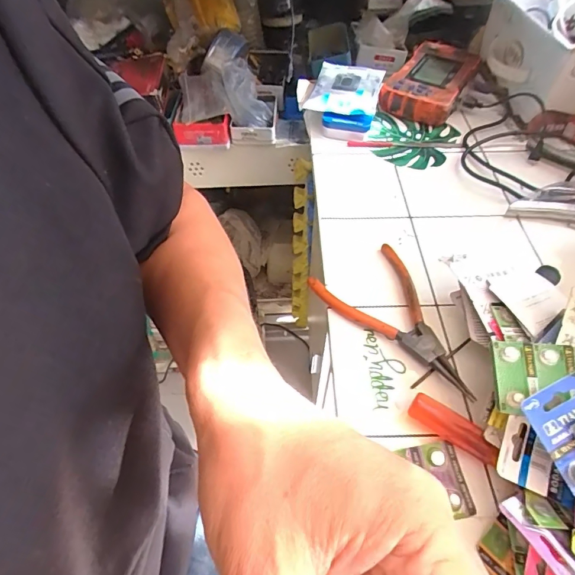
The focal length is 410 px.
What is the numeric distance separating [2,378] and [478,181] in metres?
0.488

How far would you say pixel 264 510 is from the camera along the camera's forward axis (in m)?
0.124

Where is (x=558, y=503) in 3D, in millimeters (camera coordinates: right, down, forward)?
(169, 135, 254)

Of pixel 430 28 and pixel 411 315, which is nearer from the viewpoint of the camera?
pixel 411 315

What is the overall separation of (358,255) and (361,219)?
0.045 meters

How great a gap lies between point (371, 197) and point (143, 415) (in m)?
0.344

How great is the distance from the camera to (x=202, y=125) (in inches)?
28.46

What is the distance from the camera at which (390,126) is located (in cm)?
55.4

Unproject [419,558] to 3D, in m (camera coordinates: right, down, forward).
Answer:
(0.038, 0.078, 0.117)

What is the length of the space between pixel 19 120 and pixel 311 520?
0.589 feet

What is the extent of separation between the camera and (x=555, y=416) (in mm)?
250

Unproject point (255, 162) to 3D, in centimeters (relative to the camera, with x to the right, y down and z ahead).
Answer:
(-6.1, -24.0, 78.2)

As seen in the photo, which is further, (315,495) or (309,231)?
(309,231)

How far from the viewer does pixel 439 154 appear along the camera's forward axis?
51.6cm

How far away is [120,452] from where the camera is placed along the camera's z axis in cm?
20.8

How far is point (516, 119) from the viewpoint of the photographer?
1.803 feet

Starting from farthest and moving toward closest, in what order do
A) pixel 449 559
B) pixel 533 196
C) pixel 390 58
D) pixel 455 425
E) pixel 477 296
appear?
pixel 390 58 > pixel 533 196 > pixel 477 296 > pixel 455 425 > pixel 449 559

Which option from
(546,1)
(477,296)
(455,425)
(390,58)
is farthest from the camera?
(390,58)

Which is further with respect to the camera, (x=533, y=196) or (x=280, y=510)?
(x=533, y=196)

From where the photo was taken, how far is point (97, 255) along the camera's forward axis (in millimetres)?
191

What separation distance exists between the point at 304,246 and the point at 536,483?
27.70 inches

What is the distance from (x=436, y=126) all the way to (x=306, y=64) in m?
0.428

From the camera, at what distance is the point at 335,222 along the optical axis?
0.448 meters
